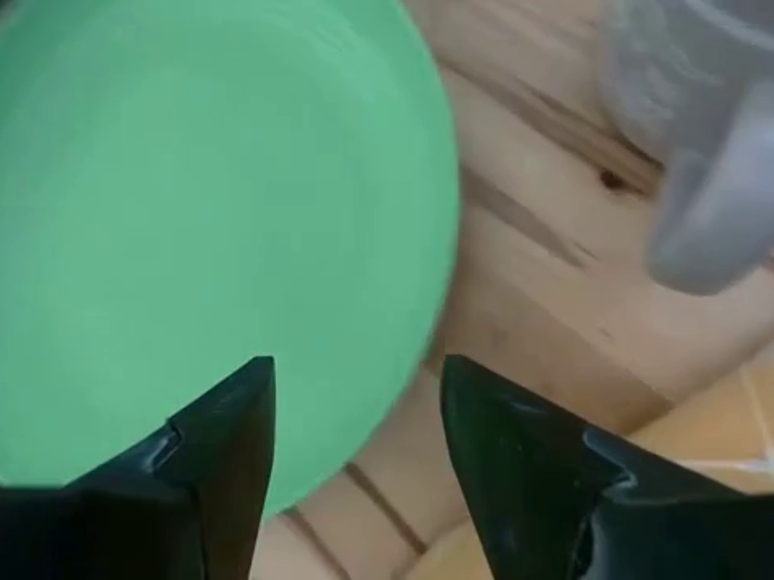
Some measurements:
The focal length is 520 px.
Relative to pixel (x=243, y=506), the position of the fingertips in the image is higher.
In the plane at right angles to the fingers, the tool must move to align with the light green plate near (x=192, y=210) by 67 millimeters to the left and 6 millimeters up.
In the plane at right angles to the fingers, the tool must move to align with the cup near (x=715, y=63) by 87 millimeters to the right and 63 millimeters up.
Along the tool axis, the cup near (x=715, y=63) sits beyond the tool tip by 42 millimeters.
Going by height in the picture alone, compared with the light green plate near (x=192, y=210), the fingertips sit lower.
